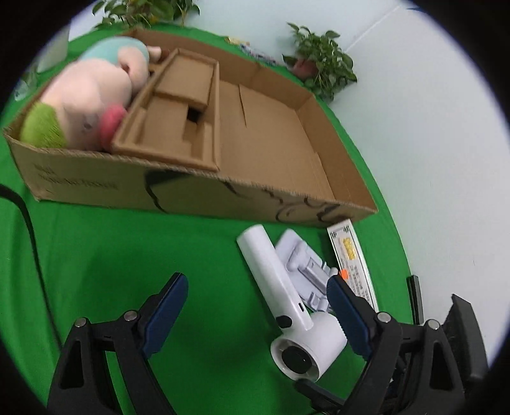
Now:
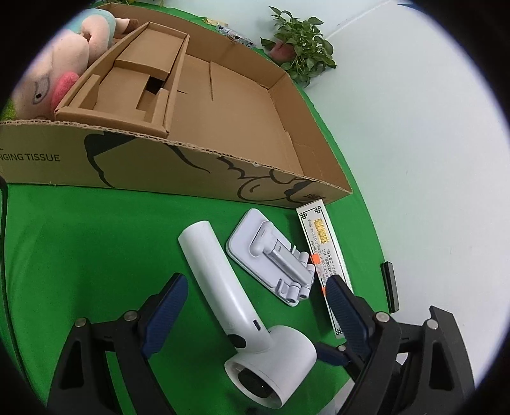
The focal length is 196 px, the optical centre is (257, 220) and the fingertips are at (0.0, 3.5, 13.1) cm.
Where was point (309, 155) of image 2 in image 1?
[338, 176]
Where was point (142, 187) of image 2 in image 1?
[192, 211]
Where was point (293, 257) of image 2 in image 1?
[323, 273]
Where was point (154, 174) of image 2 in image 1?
[204, 202]
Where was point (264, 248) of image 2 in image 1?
[299, 265]
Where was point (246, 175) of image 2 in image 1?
[284, 202]
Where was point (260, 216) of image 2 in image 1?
[295, 236]
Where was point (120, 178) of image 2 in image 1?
[173, 204]
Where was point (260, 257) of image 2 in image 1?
[295, 273]
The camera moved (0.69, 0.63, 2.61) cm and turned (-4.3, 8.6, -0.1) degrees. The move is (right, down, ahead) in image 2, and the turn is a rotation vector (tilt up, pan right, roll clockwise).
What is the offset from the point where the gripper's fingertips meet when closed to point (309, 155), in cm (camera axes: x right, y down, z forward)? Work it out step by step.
Same point in image 1: (338, 176)
Lens distortion: small
Corrected for the turn = (338, 176) rotated by (4.3, -8.6, 0.1) degrees = (307, 163)
Disparity in y = 163 - 155 = 8 px, too small to triangulate
Estimated depth: about 32.9 cm
Right of the camera: about 9.3 cm
Down from the camera: about -11.7 cm
From the fingertips = (right, down, depth) - fingertips = (9.3, -11.7, 32.9) - (0.0, 3.5, 13.1) = (9.3, -15.2, 19.8) cm
Between the fingers? no
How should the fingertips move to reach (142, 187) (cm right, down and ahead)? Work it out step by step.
Same point in image 1: (192, 211)
Lens distortion: too large to triangulate
Estimated depth: about 13.8 cm
Right of the camera: about -9.4 cm
Down from the camera: about -2.7 cm
From the fingertips = (right, down, depth) - fingertips = (-9.4, -2.7, 13.8) - (0.0, 3.5, 13.1) = (-9.4, -6.2, 0.7) cm
Between the fingers? no
